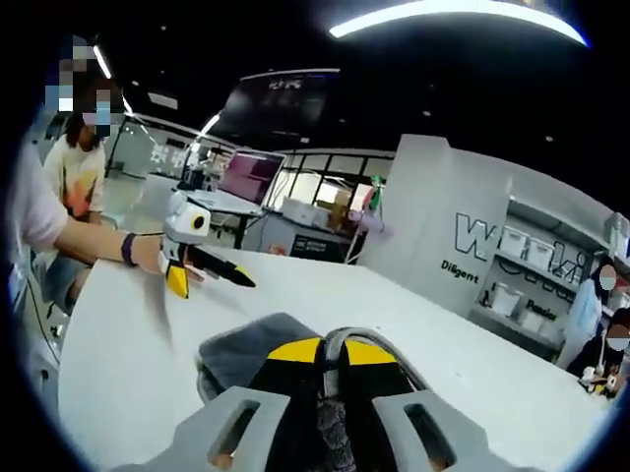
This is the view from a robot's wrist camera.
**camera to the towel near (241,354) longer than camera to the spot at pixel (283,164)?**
no

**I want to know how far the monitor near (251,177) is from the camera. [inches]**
31.1

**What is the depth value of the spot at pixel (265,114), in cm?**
69.9

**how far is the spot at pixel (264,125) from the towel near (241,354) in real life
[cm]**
80.2

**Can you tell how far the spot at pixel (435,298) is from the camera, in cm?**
236.0

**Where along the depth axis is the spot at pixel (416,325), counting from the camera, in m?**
0.558

